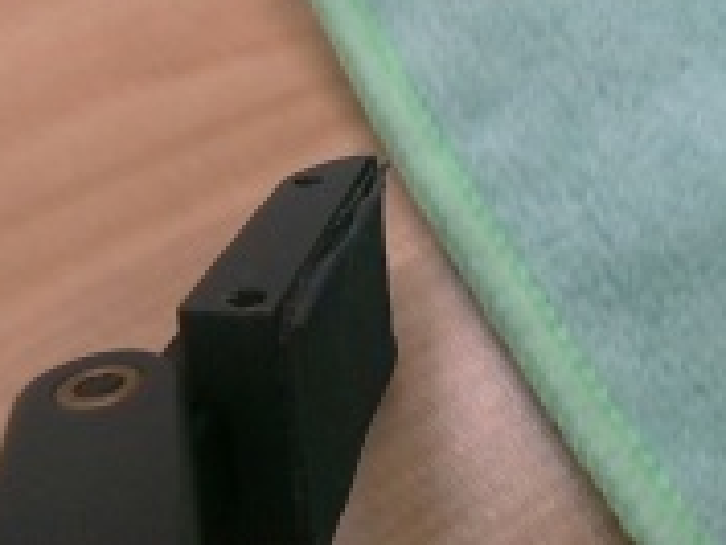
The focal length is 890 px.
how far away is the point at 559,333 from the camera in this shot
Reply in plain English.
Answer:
I'd say 9.6 centimeters.
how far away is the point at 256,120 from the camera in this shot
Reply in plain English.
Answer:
I'd say 13.1 centimeters.
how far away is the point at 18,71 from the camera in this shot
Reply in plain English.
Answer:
I'd say 14.2 centimeters.
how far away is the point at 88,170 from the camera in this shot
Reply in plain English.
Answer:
I'd say 13.3 centimeters.
